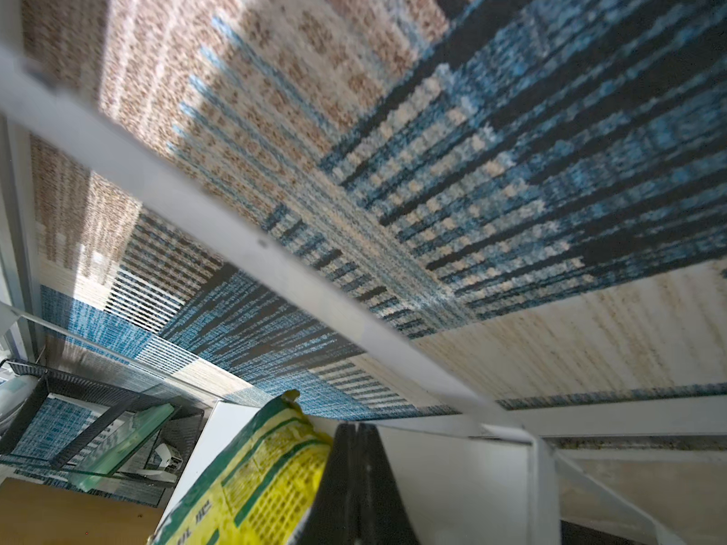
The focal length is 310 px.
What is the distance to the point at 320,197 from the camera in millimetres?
162

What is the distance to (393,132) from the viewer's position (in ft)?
0.417

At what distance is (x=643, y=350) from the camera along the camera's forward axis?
191mm

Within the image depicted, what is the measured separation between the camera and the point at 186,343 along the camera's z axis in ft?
1.255

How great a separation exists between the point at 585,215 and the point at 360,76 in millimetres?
110

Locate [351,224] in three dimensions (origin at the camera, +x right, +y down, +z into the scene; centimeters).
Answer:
(-0.7, -2.5, 17.2)

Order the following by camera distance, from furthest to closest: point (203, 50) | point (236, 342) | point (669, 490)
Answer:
point (236, 342)
point (669, 490)
point (203, 50)

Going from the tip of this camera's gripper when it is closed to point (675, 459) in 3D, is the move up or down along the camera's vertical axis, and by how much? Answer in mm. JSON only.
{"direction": "down", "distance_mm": 57}

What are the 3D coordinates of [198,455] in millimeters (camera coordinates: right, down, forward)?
(-141, 146, 260)

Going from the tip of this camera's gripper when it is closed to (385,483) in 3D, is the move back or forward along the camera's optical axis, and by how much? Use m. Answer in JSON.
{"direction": "back", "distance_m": 0.025}

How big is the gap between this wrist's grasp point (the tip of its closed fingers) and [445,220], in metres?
0.104

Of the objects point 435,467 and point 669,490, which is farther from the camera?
point 669,490

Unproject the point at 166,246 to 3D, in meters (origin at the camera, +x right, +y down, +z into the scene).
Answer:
(-0.150, -0.018, 0.229)

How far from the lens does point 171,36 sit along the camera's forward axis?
115 mm

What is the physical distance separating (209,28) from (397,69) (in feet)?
0.232

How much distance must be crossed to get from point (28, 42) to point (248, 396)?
470 mm

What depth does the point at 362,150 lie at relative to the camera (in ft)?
0.447

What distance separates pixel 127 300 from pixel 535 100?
0.382 meters

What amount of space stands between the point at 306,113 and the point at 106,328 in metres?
0.438

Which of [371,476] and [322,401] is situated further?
[322,401]

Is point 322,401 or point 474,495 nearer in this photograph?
point 474,495

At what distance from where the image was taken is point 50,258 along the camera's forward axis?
277 mm

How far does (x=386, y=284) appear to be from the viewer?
0.674 feet

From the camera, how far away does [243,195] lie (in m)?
0.173

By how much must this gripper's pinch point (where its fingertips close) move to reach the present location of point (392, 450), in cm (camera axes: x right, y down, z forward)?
(1.3, 1.4, 2.3)

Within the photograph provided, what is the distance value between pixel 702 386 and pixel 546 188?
0.612 feet

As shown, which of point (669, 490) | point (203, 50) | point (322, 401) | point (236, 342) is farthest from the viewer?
point (322, 401)
